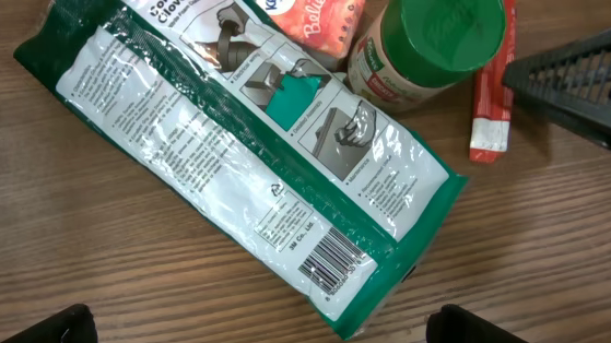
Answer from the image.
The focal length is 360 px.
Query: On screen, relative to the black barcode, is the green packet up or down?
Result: up
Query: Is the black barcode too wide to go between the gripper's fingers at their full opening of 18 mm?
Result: Yes
